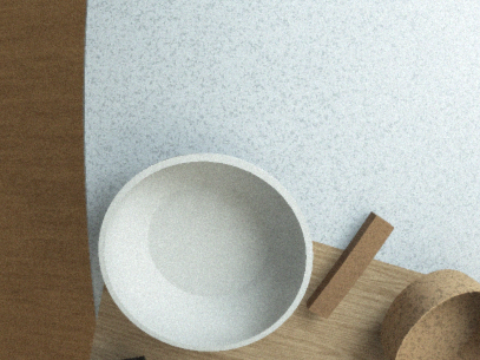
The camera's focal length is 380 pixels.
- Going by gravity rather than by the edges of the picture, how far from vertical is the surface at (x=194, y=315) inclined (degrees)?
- 43 deg
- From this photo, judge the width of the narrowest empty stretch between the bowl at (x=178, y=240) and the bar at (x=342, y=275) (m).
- 0.03m
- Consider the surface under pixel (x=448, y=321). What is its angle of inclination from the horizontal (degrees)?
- 0 deg
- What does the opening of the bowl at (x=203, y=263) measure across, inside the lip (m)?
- 0.13m
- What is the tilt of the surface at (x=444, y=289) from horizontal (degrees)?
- 88 deg
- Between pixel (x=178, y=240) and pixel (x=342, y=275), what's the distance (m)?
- 0.12m
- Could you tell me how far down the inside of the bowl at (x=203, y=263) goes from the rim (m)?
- 0.03m
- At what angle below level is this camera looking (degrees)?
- 78 deg
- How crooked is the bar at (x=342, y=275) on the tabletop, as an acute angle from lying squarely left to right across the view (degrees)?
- 59 deg
